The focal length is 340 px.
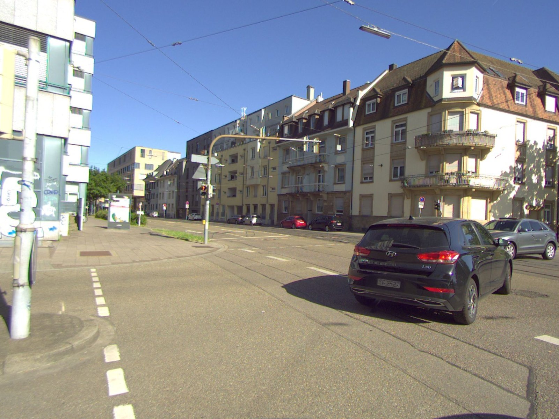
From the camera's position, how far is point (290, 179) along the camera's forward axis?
46.4 meters

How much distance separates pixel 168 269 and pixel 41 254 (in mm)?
4446

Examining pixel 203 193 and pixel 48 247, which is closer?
pixel 48 247

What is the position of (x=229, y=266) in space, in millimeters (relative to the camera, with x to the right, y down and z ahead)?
(-1397, 1526, 9524)

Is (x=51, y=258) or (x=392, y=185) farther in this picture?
(x=392, y=185)

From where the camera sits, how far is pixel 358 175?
36.6 meters

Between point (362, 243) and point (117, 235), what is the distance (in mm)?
15172

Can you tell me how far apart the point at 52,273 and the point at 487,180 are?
1262 inches

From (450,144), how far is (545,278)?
74.4 feet

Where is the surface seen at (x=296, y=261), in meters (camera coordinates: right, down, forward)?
(0.53, 1.55, 10.62)

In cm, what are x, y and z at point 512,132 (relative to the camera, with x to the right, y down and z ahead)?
(2137, -677, 3143)

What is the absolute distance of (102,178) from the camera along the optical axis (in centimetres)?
7173

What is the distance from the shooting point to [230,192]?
62974 mm

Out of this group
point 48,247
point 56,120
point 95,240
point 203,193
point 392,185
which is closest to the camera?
point 48,247

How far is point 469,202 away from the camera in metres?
29.2

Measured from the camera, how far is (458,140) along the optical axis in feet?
91.4

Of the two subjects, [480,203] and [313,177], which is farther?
[313,177]

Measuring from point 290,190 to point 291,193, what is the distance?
68 cm

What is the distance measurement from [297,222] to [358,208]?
24.4 feet

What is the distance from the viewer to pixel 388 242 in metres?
4.93

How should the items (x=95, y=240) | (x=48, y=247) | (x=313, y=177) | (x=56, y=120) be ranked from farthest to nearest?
1. (x=313, y=177)
2. (x=95, y=240)
3. (x=56, y=120)
4. (x=48, y=247)

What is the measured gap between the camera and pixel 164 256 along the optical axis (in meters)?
11.3

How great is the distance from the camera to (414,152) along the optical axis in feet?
102
